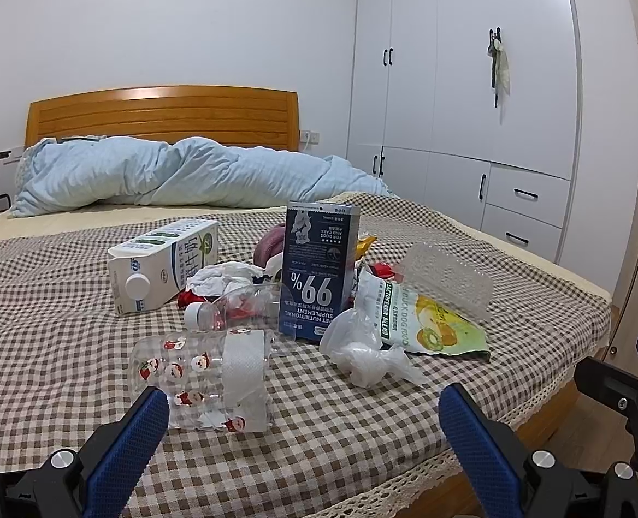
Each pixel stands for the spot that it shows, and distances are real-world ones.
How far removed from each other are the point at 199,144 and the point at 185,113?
106.5 cm

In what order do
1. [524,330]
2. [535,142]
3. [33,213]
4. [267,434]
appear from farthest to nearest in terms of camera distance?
[535,142]
[33,213]
[524,330]
[267,434]

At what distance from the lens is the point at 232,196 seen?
40.19 inches

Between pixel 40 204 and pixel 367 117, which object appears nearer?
pixel 40 204

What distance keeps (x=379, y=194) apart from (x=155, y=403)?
1139 millimetres

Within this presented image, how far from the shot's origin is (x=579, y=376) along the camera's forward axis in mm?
125

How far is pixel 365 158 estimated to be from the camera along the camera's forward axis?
2.29 meters

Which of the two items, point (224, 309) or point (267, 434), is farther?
point (224, 309)

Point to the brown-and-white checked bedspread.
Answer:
(5, 343)

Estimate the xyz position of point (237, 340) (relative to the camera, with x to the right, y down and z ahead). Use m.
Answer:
(-0.051, 0.051, 0.202)

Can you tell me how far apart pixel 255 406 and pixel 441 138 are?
1789 millimetres

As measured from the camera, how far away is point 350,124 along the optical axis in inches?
94.33

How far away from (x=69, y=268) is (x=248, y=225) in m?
0.43

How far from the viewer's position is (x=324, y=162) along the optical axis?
1205mm

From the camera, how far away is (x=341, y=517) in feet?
0.58

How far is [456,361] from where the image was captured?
0.32m

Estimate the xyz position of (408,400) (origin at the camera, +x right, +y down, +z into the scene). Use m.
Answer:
(0.075, 0.115, 0.254)

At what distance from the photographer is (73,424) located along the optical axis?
0.566 ft

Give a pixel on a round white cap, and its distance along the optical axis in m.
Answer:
[136, 286], 0.336 m
